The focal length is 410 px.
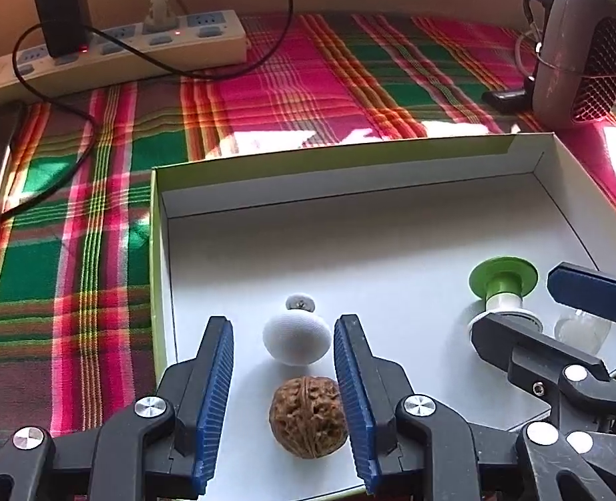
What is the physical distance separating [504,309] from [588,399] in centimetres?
6.9

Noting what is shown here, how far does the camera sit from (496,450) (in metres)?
0.071

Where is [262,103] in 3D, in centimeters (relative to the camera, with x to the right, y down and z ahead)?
(-3.1, -10.3, 27.5)

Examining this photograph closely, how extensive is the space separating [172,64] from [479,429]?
1.055ft

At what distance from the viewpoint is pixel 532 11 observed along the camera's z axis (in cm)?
29.8

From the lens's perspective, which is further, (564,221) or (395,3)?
(395,3)

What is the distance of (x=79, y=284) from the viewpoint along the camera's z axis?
0.572 feet

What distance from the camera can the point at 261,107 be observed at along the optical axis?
0.274 m

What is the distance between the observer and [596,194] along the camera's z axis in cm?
19.8

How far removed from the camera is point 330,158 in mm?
197

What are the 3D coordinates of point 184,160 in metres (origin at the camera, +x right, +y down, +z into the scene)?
(-0.072, -0.052, 0.230)

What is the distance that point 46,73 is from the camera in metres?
0.260

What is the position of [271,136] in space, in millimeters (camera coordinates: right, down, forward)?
(-23, -71, 249)

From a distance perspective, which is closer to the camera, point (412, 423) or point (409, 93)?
point (412, 423)

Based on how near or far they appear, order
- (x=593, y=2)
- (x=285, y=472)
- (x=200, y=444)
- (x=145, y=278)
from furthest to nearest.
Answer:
1. (x=593, y=2)
2. (x=145, y=278)
3. (x=285, y=472)
4. (x=200, y=444)

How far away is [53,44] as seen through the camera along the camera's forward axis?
10.35 inches

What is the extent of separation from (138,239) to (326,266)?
0.311 feet

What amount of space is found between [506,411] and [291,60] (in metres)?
0.305

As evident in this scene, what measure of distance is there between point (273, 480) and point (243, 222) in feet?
0.402

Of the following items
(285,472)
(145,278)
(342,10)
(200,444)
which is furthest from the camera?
(342,10)

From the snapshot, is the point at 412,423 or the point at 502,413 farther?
the point at 502,413

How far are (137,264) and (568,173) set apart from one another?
254mm

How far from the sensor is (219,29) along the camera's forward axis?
298mm
